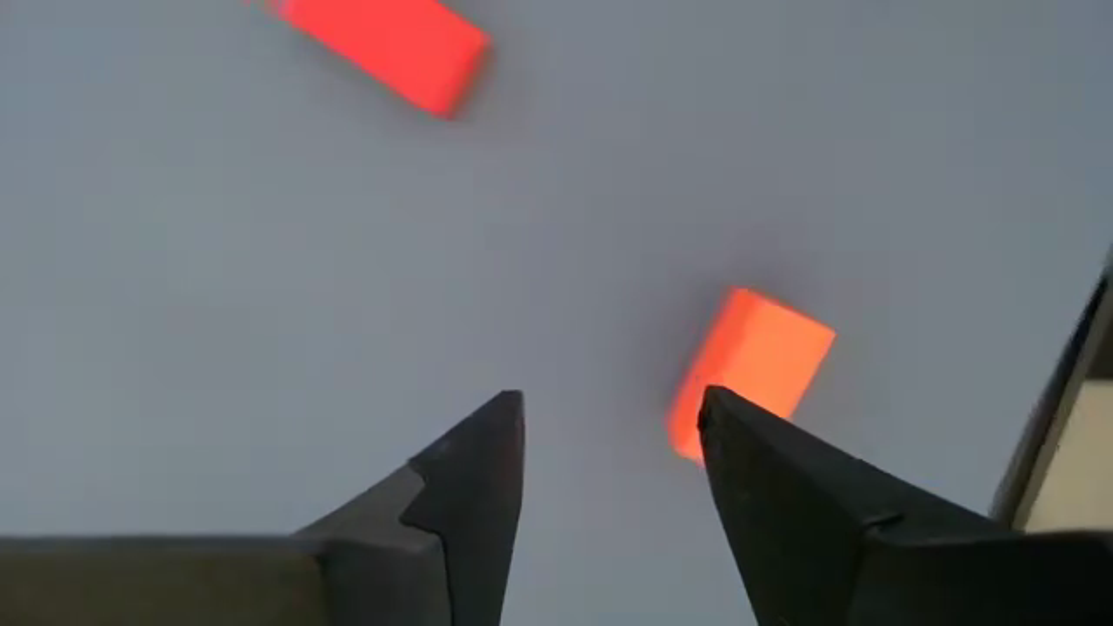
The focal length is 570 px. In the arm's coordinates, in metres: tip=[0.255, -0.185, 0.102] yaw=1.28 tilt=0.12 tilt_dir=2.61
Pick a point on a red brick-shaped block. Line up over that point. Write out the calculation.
Red brick-shaped block: pixel (750, 369)
Spot straight below the gripper: (579, 298)
Offset right in the image ≈ 0.059 m
Offset up in the image ≈ -0.020 m
Image right, in the arm's axes = (cos(yaw), sin(yaw)) = (cos(1.28), sin(1.28)) = (0.287, 0.958)
Image up, in the arm's axes = (-sin(yaw), cos(yaw)) = (-0.958, 0.287)
Move = offset right * image right + offset up * image up = 0.059 * (0.287, 0.958) + (-0.020) * (-0.958, 0.287) = (0.036, 0.051) m
Goal = tip + move = (0.255, -0.185) + (0.036, 0.051) = (0.291, -0.134) m
Distance to move = sqrt(0.036^2 + 0.051^2) = 0.062 m
Lined up already (within 0.02 m)? 0.062 >= 0.02, so no
